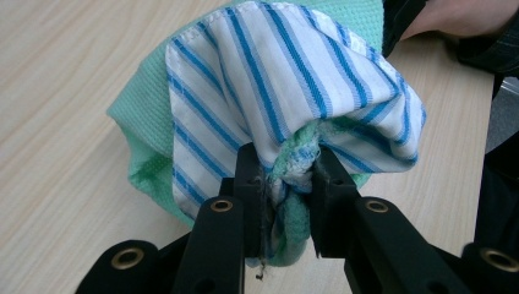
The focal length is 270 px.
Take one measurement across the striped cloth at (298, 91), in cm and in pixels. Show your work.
Physical size ≈ 8.6 cm
Opposite edges: (173, 120), (395, 70)
Size in pixels = √((395 - 173)² + (120 - 70)²) = 228 px
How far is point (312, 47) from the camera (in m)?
0.09
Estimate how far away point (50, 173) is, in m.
0.20
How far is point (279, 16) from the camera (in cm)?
9.1
